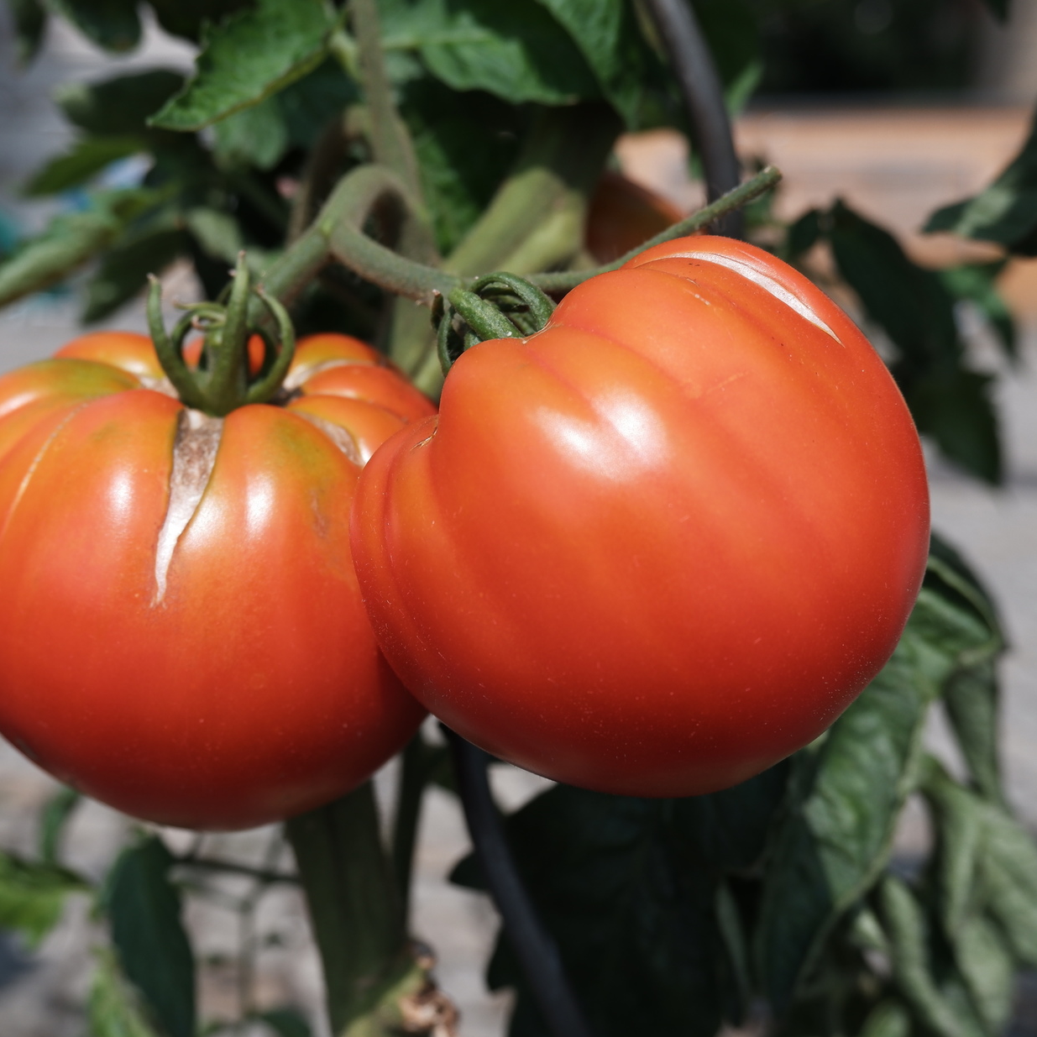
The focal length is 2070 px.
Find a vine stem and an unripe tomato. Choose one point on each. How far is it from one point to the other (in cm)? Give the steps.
Vine stem: at (434, 279), depth ≈ 31.5 cm
Unripe tomato: at (651, 526), depth ≈ 29.3 cm
Difference across the image ≈ 4.9 cm
Depth difference = 31.5 - 29.3 = 2.2 cm
Total distance = sqrt(difference across the image^2 + depth difference^2) = sqrt(4.9^2 + 2.2^2) = 5.4 cm
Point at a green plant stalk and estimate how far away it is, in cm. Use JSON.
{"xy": [524, 218], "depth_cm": 39.0}
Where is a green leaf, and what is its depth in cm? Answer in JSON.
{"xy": [864, 779], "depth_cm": 39.1}
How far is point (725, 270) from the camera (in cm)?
30.5
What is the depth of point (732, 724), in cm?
29.8
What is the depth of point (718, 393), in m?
0.294
